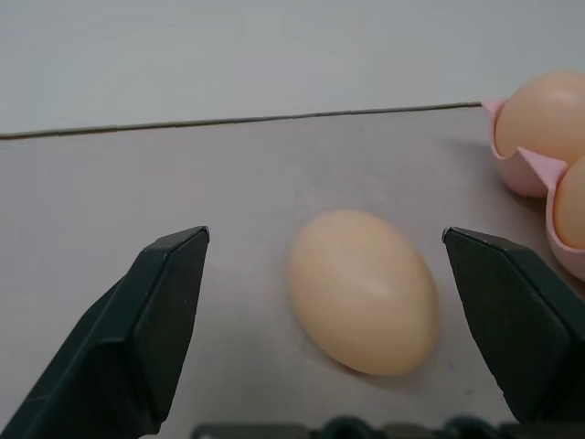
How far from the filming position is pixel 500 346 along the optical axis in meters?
0.075

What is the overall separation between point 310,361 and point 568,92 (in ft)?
0.419

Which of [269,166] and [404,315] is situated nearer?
[404,315]

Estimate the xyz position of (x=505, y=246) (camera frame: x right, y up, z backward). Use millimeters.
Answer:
(47, -6, -78)

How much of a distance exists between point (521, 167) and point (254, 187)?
0.104 meters

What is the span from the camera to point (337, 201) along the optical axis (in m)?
0.147

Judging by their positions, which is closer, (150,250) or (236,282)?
(150,250)

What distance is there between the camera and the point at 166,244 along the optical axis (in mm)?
81

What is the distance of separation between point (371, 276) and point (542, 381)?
0.128ft

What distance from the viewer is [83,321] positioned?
0.062 metres

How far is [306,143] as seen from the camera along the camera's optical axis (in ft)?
0.559

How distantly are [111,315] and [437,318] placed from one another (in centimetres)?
7.8

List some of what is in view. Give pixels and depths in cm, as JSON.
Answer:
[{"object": "loose egg", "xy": [364, 291], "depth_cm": 8.8}]

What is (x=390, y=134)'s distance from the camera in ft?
0.581

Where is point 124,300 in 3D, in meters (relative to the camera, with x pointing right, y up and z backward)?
(-0.030, -0.014, -0.064)

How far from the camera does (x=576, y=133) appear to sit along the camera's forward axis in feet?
0.398

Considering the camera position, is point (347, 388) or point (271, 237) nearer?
point (347, 388)

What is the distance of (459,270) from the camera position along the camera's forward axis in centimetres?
9.4
